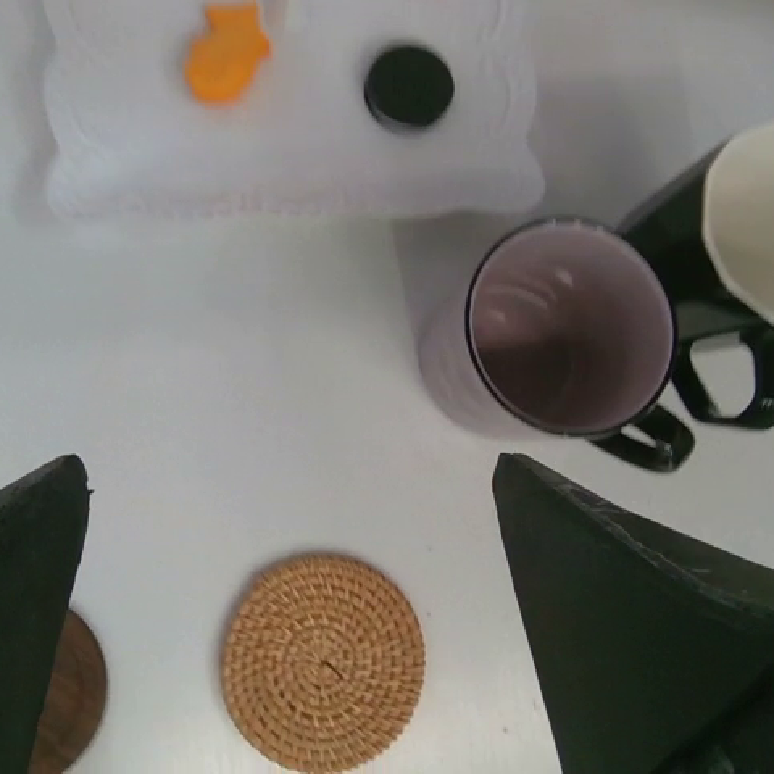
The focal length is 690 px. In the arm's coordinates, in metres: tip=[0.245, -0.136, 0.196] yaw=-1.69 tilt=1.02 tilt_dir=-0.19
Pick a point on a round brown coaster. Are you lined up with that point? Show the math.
Round brown coaster: at (326, 636)
Going straight down, the gripper lands at: (255, 478)
Error right in the image ≈ 0.033 m
Error up in the image ≈ -0.076 m
Image right, in the arm's axes = (cos(yaw), sin(yaw)) = (cos(-1.69), sin(-1.69)) = (-0.119, -0.993)
Image up, in the arm's axes = (-sin(yaw), cos(yaw)) = (0.993, -0.119)
Move = error right · image right + error up · image up = 0.033 · (-0.119, -0.993) + (-0.076) · (0.993, -0.119) = (-0.079, -0.024) m
New position = tip + move = (0.245, -0.136) + (-0.079, -0.024) = (0.166, -0.160) m
Length of the move = √((-0.079)² + (-0.024)²) = 0.083 m
Lined up (within 0.02 m)? 0.083 ≥ 0.02, so no
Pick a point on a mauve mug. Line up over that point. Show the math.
Mauve mug: at (549, 339)
Going straight down, the gripper lands at: (255, 478)
Error right in the image ≈ 0.146 m
Error up in the image ≈ 0.068 m
Image right, in the arm's axes = (cos(yaw), sin(yaw)) = (cos(-1.69), sin(-1.69)) = (-0.119, -0.993)
Image up, in the arm's axes = (-sin(yaw), cos(yaw)) = (0.993, -0.119)
Move = error right · image right + error up · image up = 0.146 · (-0.119, -0.993) + 0.068 · (0.993, -0.119) = (0.050, -0.153) m
New position = tip + move = (0.245, -0.136) + (0.050, -0.153) = (0.295, -0.289) m
Length of the move = √(0.050² + (-0.153)²) = 0.161 m
Lined up before moving (within 0.02 m)? 0.161 ≥ 0.02, so no
